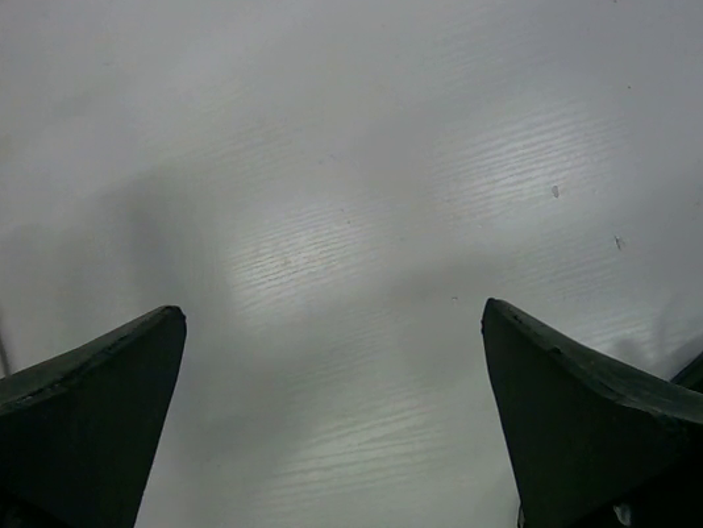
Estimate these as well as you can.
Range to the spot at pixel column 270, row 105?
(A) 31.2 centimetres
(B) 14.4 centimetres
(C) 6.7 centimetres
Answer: (A)
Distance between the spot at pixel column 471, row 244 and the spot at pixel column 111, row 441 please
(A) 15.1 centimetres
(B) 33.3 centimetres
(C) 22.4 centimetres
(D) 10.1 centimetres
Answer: (C)
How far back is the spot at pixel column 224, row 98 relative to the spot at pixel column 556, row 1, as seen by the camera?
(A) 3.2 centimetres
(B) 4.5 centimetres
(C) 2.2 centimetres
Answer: (B)
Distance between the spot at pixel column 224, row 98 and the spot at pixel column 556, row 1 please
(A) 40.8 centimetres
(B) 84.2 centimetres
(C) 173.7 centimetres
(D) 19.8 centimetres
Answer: (D)
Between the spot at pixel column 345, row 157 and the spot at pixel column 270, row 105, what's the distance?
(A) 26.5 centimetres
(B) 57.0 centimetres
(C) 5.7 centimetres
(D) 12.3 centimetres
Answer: (C)
